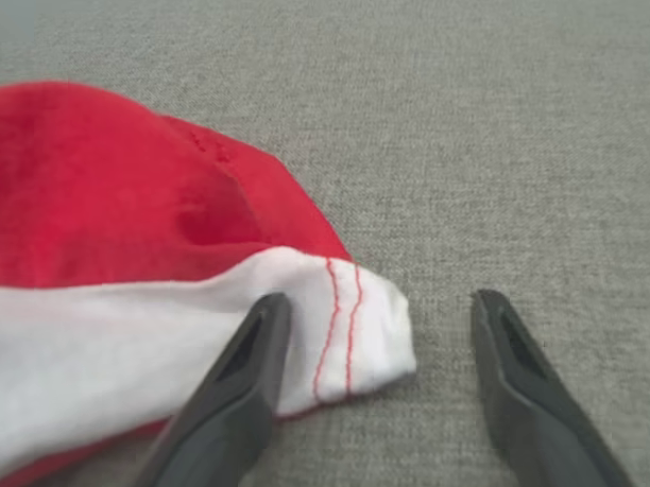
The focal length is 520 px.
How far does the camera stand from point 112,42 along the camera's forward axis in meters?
0.226

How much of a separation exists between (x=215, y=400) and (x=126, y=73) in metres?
0.160

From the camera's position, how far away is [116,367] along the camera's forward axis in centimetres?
9.6

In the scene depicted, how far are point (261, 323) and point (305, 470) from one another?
1.02 inches

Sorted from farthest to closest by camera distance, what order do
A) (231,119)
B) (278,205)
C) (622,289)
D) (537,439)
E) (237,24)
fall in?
(237,24) → (231,119) → (278,205) → (622,289) → (537,439)

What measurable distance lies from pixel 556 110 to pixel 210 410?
0.387 feet

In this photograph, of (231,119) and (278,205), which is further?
(231,119)

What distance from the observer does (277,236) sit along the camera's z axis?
11.5cm

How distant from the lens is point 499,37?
17.3cm

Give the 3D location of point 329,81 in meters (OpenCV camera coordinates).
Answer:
(0.002, -0.052, 0.169)

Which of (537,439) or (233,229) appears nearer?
(537,439)

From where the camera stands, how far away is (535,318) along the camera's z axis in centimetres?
9.6

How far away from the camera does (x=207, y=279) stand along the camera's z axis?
0.107 m

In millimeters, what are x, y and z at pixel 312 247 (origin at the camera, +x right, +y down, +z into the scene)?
(-3, 1, 117)

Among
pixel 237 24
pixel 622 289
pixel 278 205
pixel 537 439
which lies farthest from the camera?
pixel 237 24

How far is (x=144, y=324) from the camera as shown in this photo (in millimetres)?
103

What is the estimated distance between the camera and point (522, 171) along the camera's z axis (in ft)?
0.409

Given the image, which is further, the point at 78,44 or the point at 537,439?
the point at 78,44

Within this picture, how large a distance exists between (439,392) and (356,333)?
0.74 inches

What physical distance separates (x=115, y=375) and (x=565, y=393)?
0.076 m

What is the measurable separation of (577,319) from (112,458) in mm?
90

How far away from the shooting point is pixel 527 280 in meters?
0.102

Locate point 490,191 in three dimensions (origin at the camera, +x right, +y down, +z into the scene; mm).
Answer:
(39, -12, 121)
